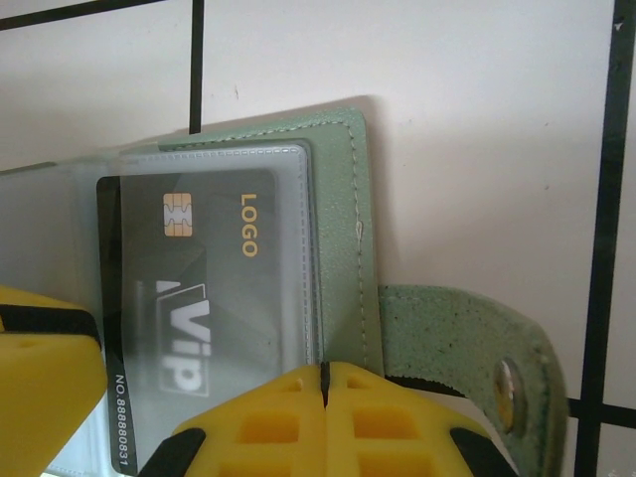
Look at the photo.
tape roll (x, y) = Not in view
